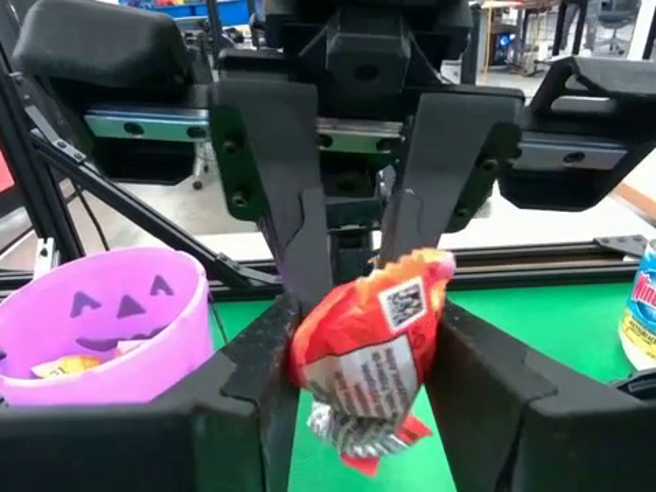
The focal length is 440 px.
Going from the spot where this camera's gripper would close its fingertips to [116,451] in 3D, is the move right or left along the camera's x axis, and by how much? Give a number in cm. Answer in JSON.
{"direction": "left", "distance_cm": 2.4}

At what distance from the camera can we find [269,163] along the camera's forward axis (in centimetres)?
11.8

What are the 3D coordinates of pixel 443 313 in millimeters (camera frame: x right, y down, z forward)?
(24, 14, 92)

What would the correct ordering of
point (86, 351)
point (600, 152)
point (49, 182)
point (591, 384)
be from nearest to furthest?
point (591, 384)
point (600, 152)
point (86, 351)
point (49, 182)

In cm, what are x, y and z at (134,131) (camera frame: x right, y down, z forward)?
(-6.3, -3.7, 14.1)

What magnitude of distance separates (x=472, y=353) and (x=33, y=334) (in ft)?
1.384

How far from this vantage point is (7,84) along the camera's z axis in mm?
453

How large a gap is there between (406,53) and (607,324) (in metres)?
0.469

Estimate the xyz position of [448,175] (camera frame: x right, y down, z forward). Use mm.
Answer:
(33, -19, 121)

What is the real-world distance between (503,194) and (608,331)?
15.29 inches

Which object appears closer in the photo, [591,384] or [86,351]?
[591,384]

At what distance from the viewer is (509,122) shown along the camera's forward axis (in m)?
0.121

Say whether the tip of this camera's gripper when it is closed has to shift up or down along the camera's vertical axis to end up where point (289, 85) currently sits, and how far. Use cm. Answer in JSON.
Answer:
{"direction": "up", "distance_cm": 6.0}

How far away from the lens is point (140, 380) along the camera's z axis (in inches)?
11.87

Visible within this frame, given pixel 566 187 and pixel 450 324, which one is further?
pixel 566 187

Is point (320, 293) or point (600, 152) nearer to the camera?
point (320, 293)

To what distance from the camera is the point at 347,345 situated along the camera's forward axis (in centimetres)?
8.4

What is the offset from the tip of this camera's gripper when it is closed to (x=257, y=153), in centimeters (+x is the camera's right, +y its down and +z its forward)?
(-2.6, -4.3, 0.9)

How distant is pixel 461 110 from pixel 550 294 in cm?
47.8

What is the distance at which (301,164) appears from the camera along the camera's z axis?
0.118m

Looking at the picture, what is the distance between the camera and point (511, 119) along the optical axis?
12.1 cm

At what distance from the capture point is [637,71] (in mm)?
127

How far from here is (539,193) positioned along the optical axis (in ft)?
0.556

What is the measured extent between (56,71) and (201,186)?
318.3 centimetres

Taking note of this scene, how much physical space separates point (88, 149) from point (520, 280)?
20.34 inches

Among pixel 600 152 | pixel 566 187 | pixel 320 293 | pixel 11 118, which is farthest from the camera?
pixel 11 118

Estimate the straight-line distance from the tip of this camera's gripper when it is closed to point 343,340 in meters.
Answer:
0.026
